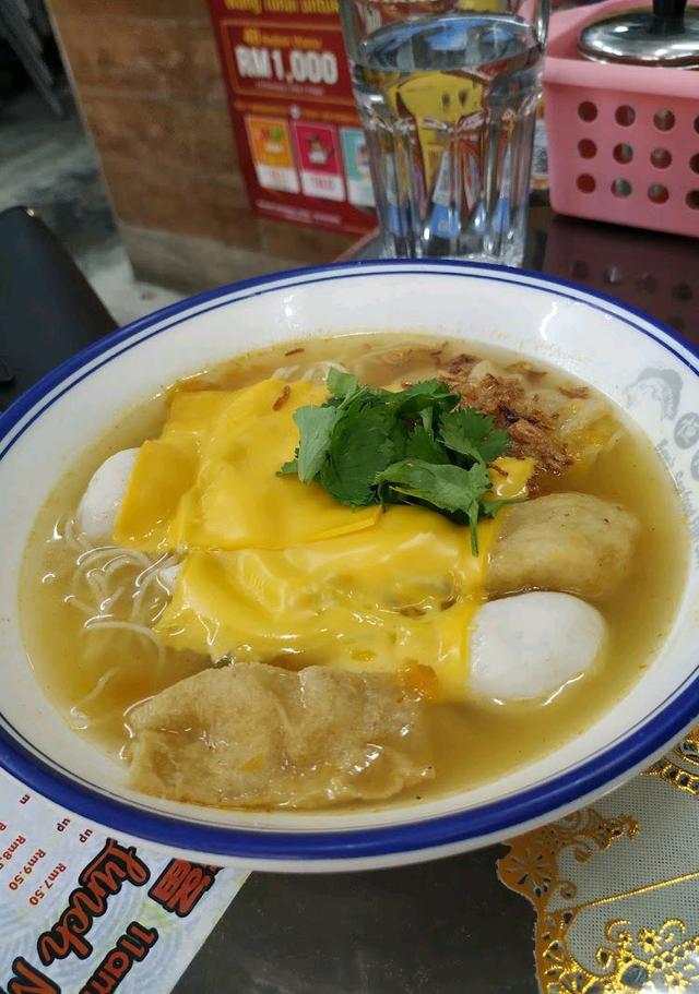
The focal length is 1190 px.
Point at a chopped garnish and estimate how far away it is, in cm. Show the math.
Pixel: (400, 447)
Endpoints: (295, 421), (485, 467)
Apparent size = √((485 - 295)² + (467 - 421)²) = 195 px
True size ≈ 5.5 cm
Depth = focal length · true size / apparent size = 1190 · 5.5 / 195 = 33.6 cm
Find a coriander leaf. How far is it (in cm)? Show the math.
Pixel: (438, 483)
Endpoints: (378, 474), (485, 491)
Apparent size = √((485 - 378)² + (491 - 474)²) = 108 px
True size ≈ 2.9 cm
Depth = focal length · true size / apparent size = 1190 · 2.9 / 108 = 32.0 cm
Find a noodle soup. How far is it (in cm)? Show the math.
Pixel: (354, 575)
Endpoints: (26, 630), (682, 521)
Apparent size = √((682 - 26)² + (630 - 521)²) = 665 px
True size ≈ 18.1 cm
Depth = focal length · true size / apparent size = 1190 · 18.1 / 665 = 32.4 cm
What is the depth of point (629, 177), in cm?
42.7
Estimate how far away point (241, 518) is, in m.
0.334
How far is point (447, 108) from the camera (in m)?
0.413
